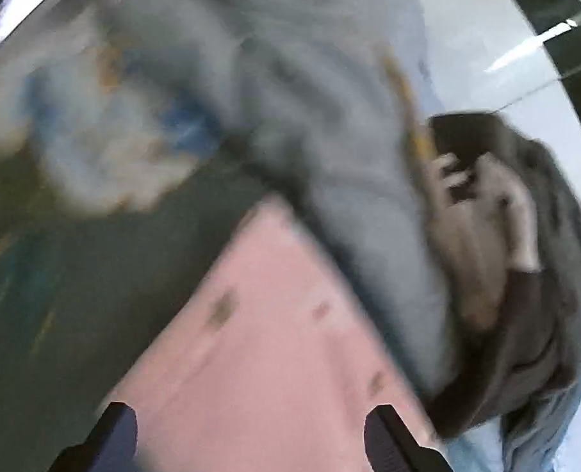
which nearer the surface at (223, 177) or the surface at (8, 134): The surface at (8, 134)
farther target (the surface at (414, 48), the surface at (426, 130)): The surface at (414, 48)
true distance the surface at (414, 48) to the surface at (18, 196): 1054 mm
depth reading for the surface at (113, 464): 79 mm
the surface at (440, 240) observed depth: 319 mm
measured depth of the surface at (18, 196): 156 mm
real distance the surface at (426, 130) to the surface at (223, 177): 183 mm
